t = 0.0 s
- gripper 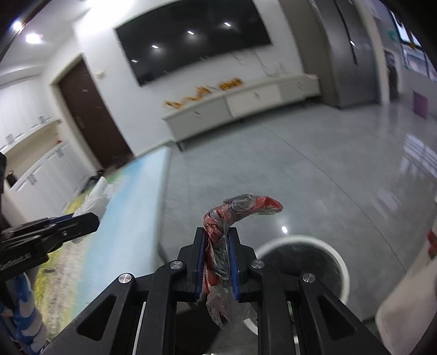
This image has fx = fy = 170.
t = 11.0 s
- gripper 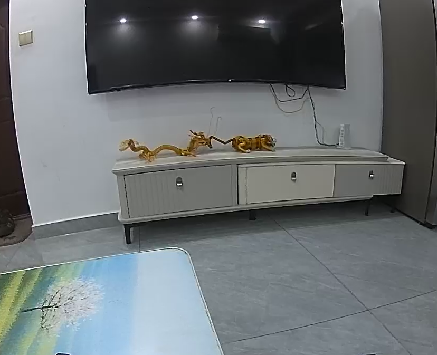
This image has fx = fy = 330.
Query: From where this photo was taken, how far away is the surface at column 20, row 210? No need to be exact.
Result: about 8 ft
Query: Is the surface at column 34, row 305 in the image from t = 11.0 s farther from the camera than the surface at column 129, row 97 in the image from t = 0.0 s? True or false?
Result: false
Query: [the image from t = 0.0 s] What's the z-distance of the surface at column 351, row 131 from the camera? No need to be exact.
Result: about 3 ft
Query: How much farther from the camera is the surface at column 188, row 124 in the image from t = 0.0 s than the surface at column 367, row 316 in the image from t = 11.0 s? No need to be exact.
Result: 2 ft
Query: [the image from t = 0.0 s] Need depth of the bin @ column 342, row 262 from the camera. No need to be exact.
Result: about 1 ft
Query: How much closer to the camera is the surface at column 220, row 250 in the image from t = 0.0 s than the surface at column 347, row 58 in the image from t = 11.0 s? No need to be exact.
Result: 6 ft
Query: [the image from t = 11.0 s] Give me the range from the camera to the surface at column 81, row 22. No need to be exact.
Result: about 5 ft
